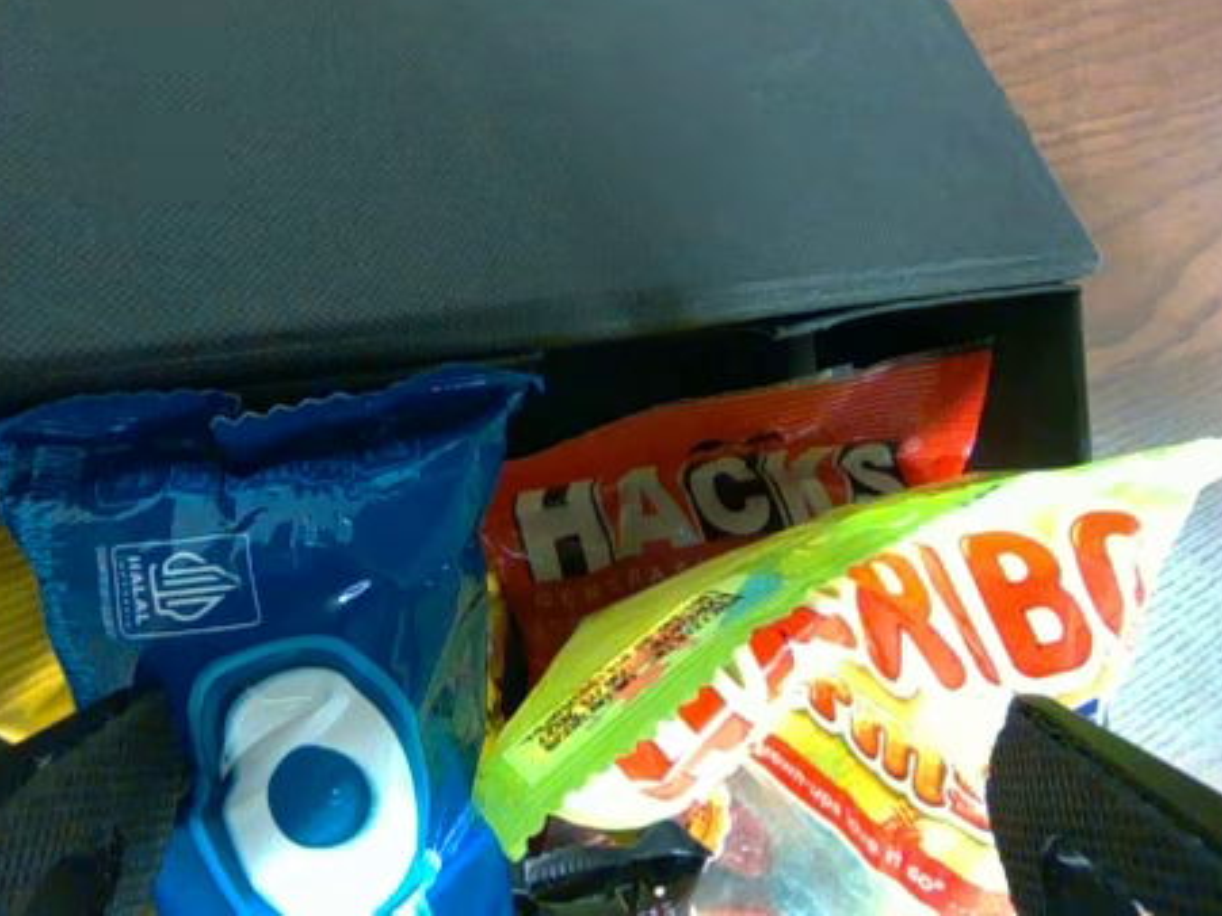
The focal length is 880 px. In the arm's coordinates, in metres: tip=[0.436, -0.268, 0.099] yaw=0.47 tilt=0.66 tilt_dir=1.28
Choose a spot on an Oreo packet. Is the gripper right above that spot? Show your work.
Oreo packet: pixel (291, 673)
Where the gripper would land: (524, 710)
Error right in the picture ~ -0.028 m
Error up in the picture ~ 0.009 m
Picture right, in the arm's axes = (cos(yaw), sin(yaw)) = (cos(0.47), sin(0.47)) = (0.892, 0.453)
Picture up, in the arm's axes = (-sin(yaw), cos(yaw)) = (-0.453, 0.892)
Move = error right * picture right + error up * picture up = -0.028 * (0.892, 0.453) + 0.009 * (-0.453, 0.892) = (-0.029, -0.005) m
New position = tip + move = (0.436, -0.268) + (-0.029, -0.005) = (0.407, -0.273) m
Distance to move = sqrt((-0.029)**2 + (-0.005)**2) = 0.029 m
Lined up (within 0.02 m)? 0.029 >= 0.02, so no
